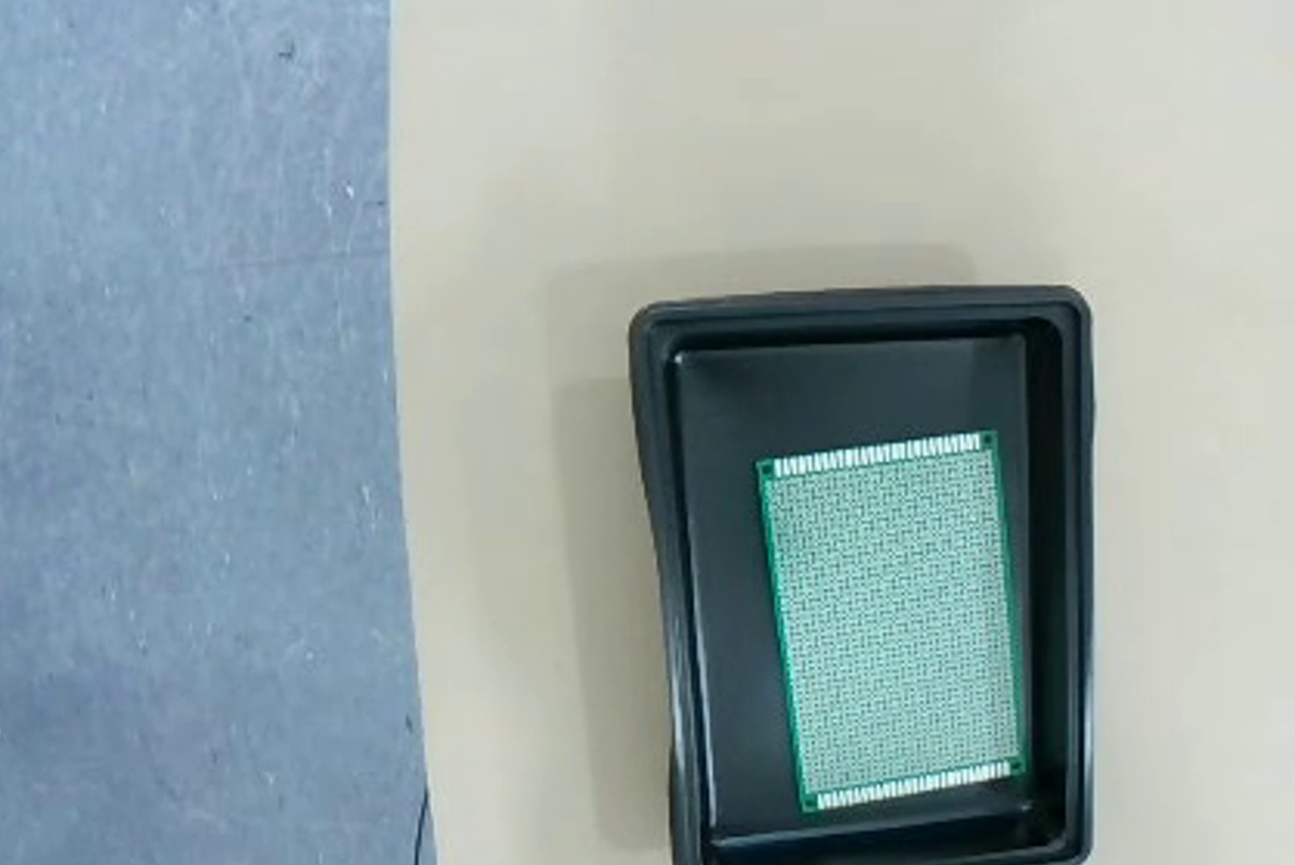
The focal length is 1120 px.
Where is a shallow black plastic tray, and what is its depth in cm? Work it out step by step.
Pixel: (748, 379)
Edge pixels: (663, 609), (1089, 574)
Size in pixels = √((1089 − 663)² + (609 − 574)²) = 427 px
Actual size ≈ 13.3 cm
Distance from the camera = focal length × actual size ÷ size in pixels = 1120 × 13.3 ÷ 427 = 34.9 cm
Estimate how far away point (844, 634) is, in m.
0.361
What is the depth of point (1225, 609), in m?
0.378
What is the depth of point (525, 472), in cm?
34.4
